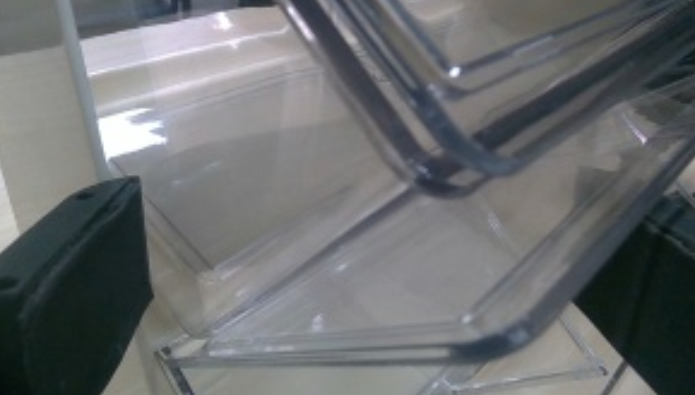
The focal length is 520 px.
[request] Camera-to-spot at pixel x=602, y=381 range?
[reply] About 286 millimeters
[request] Camera-to-spot at pixel x=530, y=388 range?
[reply] About 274 millimeters
[request] Camera-to-spot at pixel x=49, y=379 range?
[reply] About 63 millimeters
[request] Camera-to-spot at pixel x=10, y=379 range?
[reply] About 60 millimeters
[request] Camera-to-spot at pixel x=383, y=372 range?
[reply] About 262 millimeters
[request] Camera-to-spot at pixel x=107, y=246 range?
[reply] About 77 millimeters
[request] Camera-to-spot at pixel x=244, y=388 range?
[reply] About 241 millimeters
[request] For the log: distance between the spot at pixel x=244, y=388 and the spot at pixel x=10, y=379?
[reply] About 193 millimeters
